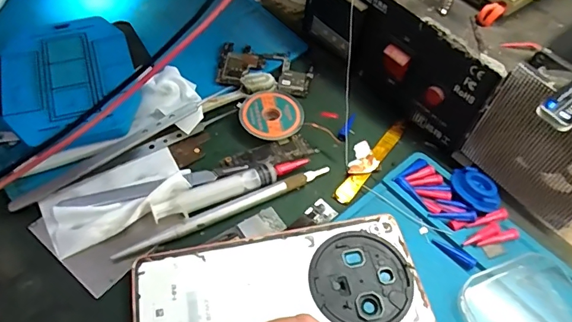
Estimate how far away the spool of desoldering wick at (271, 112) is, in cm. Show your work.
Opposite edges: (238, 115), (304, 115)
Actual size parallel to the image plane ≈ 4.8 cm
Size in pixels = 304 - 238 = 66 px
Focal length ≈ 440 px
Distance from the camera = focal length · actual size / size in pixels = 440 · 4.8 / 66 = 32.0 cm
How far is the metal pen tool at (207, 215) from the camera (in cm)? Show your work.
Opposite edges: (110, 259), (328, 168)
Actual size parallel to the image plane ≈ 14.9 cm
Size in pixels = √((328 - 110)² + (259 - 168)²) = 236 px
Distance from the camera = focal length · actual size / size in pixels = 440 · 14.9 / 236 = 27.8 cm
